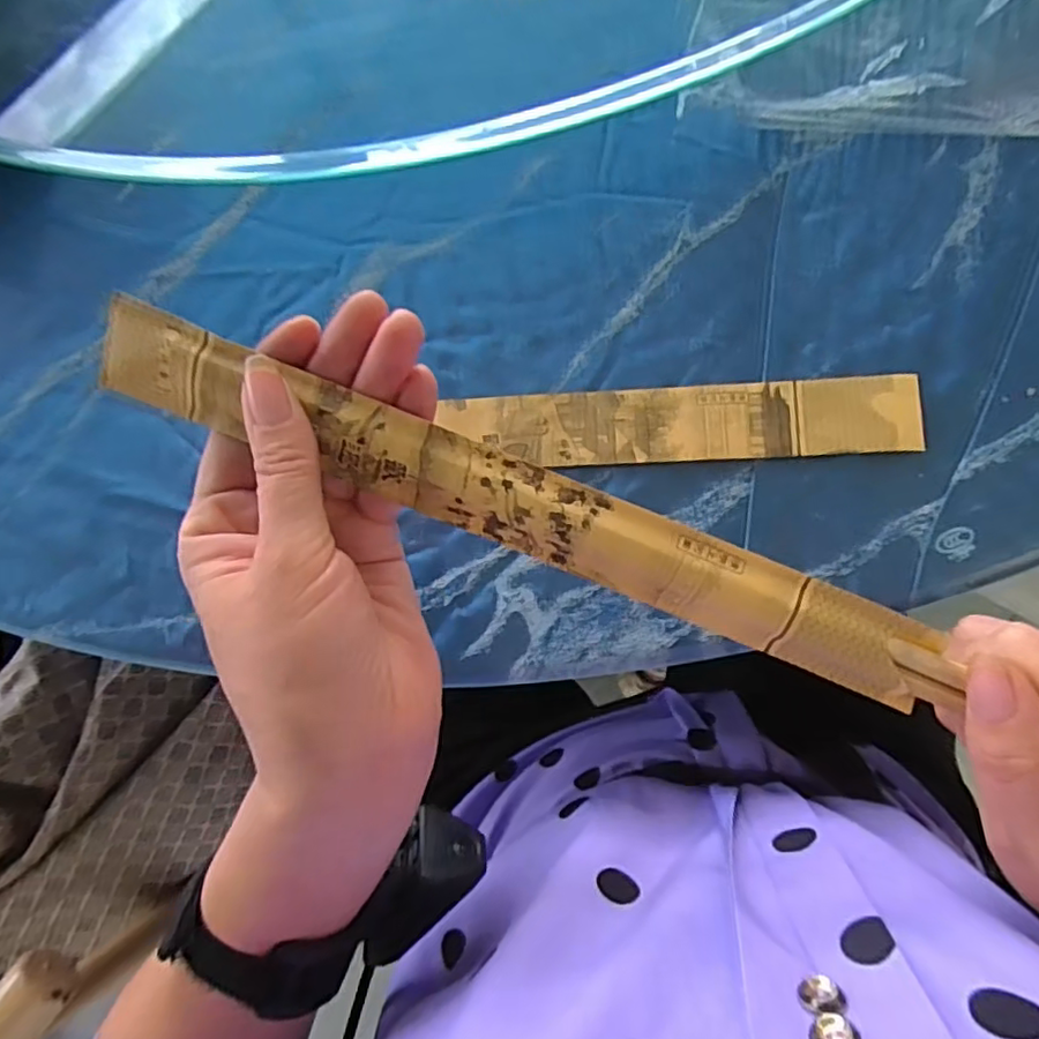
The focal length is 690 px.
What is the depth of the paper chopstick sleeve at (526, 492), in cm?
20.5
